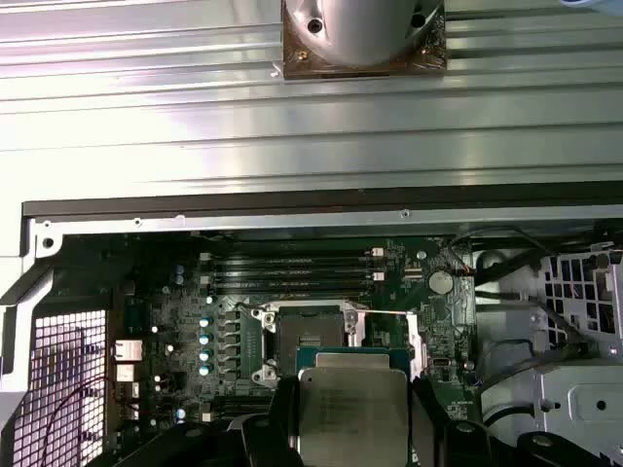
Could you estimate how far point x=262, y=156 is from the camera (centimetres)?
approximately 38.0 cm
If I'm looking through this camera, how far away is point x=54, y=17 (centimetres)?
approximately 40.8 cm
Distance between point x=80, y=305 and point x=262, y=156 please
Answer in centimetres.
approximately 20.4 cm
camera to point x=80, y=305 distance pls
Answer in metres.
approximately 0.279 m
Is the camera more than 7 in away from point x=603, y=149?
yes
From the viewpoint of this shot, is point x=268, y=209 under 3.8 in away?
no
